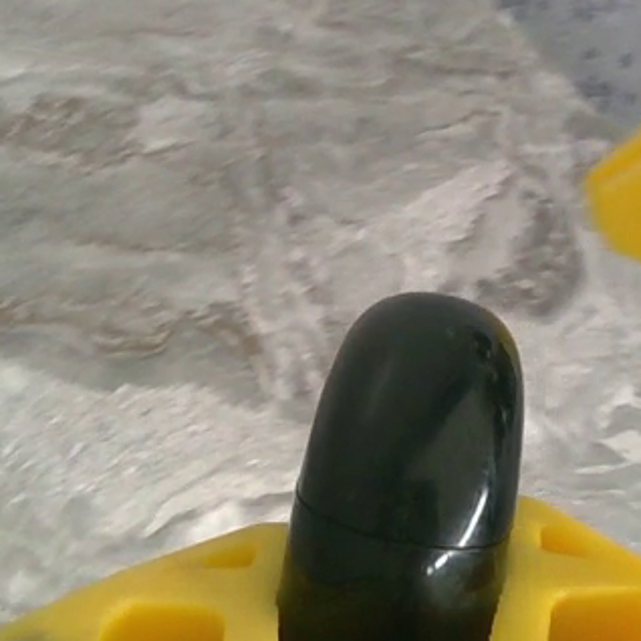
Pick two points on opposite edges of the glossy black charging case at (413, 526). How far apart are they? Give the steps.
Real span ~ 2.0 cm
Endpoints: (294, 507), (509, 542)
Span in the image = sqrt((509 - 294)**2 + (542 - 507)**2) = 218 px
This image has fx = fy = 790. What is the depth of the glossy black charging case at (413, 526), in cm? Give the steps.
Depth = focal length * real span / span in the image = 790 * 2.0 / 218 = 7.2 cm
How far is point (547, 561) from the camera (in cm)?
7.7
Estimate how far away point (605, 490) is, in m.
0.392
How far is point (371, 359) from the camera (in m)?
0.077
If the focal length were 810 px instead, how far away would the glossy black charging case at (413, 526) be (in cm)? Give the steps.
Depth = focal length * real span / span in the image = 810 * 2.0 / 218 = 7.4 cm
